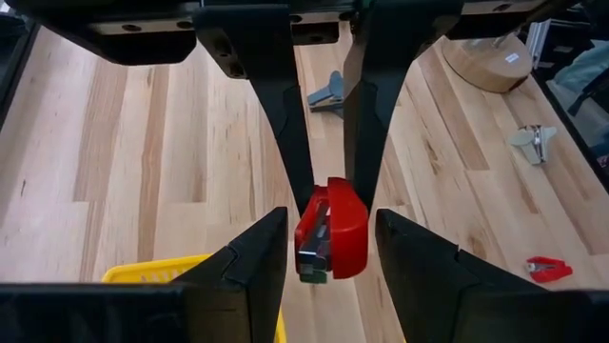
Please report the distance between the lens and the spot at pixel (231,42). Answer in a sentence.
Judging by eye, the spot at pixel (231,42) is 9.5 cm from the camera.
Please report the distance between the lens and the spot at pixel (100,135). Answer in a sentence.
Judging by eye, the spot at pixel (100,135) is 30.4 cm from the camera.
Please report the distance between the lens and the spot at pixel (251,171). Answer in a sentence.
Judging by eye, the spot at pixel (251,171) is 32.4 cm from the camera.
